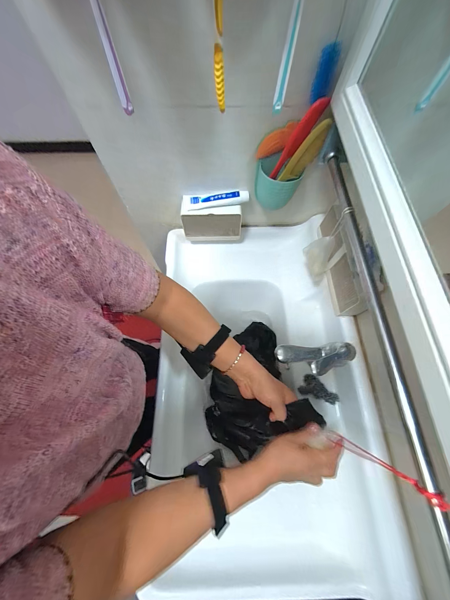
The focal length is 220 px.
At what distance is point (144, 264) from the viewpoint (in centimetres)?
31.3

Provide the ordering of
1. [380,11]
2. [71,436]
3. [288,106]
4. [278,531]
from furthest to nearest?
[278,531]
[288,106]
[380,11]
[71,436]

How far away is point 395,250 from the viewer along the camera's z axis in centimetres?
38.8

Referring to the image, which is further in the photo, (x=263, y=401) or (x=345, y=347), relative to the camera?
(x=345, y=347)

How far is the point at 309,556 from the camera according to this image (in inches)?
16.28

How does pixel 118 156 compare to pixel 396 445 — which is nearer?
pixel 396 445

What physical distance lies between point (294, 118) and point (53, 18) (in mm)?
380

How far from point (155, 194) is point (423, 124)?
590 millimetres

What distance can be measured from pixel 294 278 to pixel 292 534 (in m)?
0.577

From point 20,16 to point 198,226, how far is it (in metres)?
0.409

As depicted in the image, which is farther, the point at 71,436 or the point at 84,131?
the point at 84,131

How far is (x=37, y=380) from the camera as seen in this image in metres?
0.196

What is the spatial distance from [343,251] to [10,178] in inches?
21.28

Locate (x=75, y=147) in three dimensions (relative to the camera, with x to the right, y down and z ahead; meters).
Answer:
(-0.314, -0.320, 0.464)

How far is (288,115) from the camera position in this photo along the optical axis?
1.370ft

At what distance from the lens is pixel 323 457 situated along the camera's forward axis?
0.348m

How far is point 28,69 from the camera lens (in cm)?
35.4

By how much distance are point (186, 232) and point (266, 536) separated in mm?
717

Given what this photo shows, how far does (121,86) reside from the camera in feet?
0.944

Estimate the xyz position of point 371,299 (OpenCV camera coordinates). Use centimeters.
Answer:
(29.8, -0.2, 44.8)

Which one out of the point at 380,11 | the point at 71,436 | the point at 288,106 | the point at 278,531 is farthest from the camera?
the point at 278,531

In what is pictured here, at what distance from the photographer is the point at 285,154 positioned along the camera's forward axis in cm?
44.7

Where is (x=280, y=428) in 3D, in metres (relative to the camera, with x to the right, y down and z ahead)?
(0.095, 0.219, 0.377)
